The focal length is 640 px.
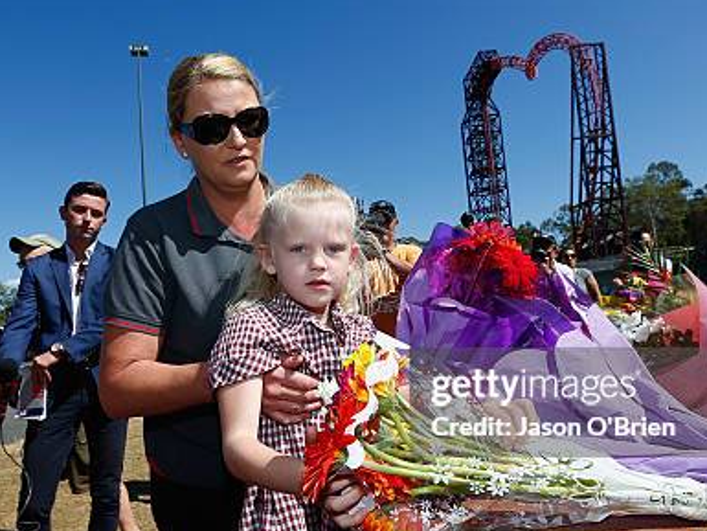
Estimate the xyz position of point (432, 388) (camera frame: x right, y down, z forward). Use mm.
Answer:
(152, 240, 1258)

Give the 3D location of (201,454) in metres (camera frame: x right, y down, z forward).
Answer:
(-0.39, 0.49, 1.61)

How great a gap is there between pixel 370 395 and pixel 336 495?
6.9 inches

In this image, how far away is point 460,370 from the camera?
1.36 m

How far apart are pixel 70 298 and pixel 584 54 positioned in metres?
29.1

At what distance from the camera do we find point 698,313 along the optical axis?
176 centimetres

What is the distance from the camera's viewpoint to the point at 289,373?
133cm

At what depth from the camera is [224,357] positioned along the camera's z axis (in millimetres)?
1365

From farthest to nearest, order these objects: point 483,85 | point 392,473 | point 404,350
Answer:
point 483,85 > point 404,350 > point 392,473

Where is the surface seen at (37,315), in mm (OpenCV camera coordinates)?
(-1863, 292, 3645)

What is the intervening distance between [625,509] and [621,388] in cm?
26

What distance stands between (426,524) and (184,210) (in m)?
1.02

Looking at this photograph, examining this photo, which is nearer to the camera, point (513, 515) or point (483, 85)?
point (513, 515)

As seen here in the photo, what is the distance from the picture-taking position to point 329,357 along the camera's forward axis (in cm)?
152

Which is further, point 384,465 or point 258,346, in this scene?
point 258,346

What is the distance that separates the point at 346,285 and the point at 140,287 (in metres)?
0.52

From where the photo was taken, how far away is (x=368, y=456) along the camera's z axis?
108cm

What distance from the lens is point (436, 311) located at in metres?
1.58

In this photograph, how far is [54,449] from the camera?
10.5 feet

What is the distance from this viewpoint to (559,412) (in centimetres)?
128

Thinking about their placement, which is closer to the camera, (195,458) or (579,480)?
(579,480)

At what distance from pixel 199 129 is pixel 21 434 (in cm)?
956

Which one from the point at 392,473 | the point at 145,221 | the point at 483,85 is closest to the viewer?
the point at 392,473
